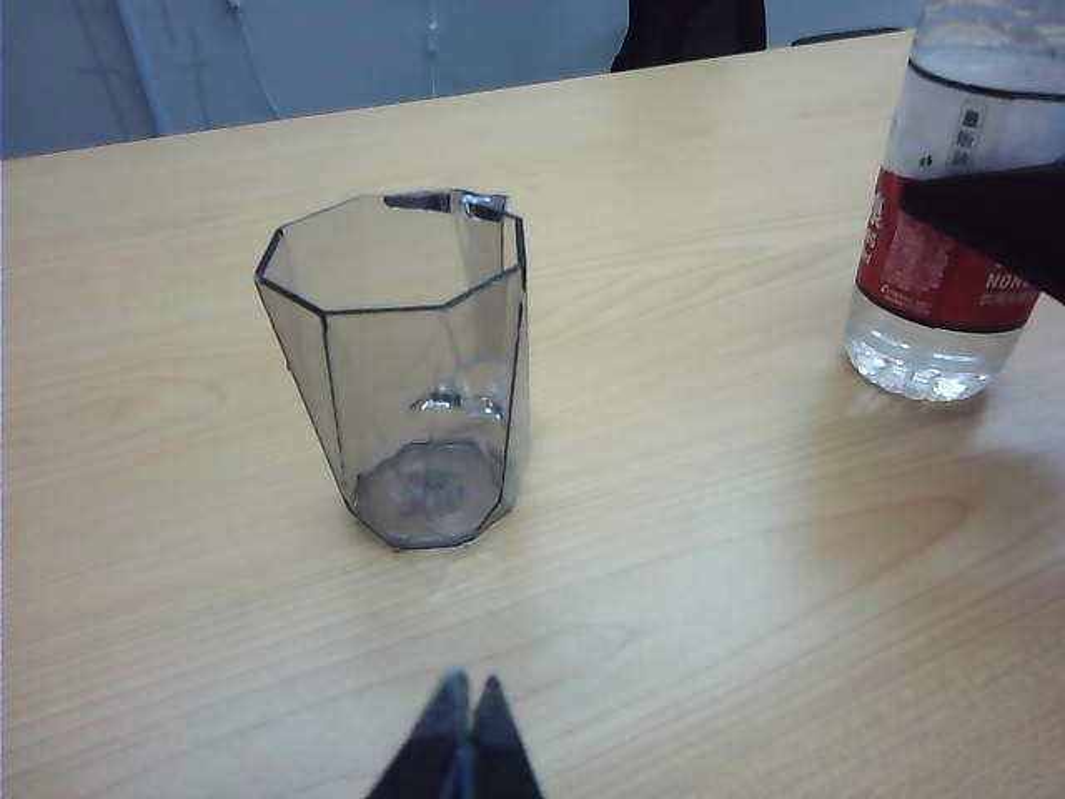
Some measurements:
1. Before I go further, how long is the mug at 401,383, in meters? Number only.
0.120
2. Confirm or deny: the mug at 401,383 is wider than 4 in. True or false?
False
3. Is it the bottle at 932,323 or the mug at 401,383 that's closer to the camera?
mug
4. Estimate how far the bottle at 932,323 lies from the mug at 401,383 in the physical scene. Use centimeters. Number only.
21.3
